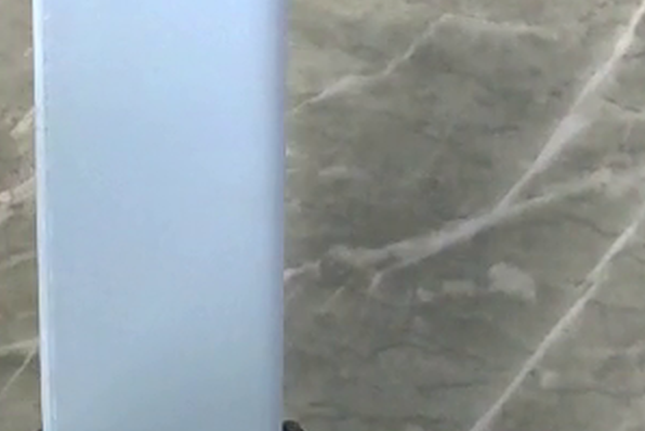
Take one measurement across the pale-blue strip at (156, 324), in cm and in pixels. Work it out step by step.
Actual size ≈ 2.6 cm
Edges: (42, 324), (282, 324)
Size in the image = 282 − 42 = 240 px
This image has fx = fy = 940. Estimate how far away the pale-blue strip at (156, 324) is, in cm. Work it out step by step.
Depth = focal length × actual size / size in the image = 940 × 2.6 / 240 = 10.2 cm
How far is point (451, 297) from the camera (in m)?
0.176
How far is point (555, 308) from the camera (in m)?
0.170
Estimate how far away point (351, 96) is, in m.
0.184
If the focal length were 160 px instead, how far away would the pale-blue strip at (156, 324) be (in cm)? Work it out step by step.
Depth = focal length × actual size / size in the image = 160 × 2.6 / 240 = 1.7 cm
